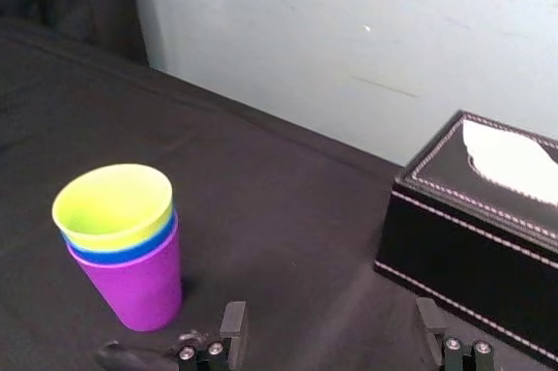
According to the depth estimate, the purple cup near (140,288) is 243 mm from the camera.
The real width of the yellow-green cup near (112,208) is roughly 61 mm.
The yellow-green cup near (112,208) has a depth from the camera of 258 mm.
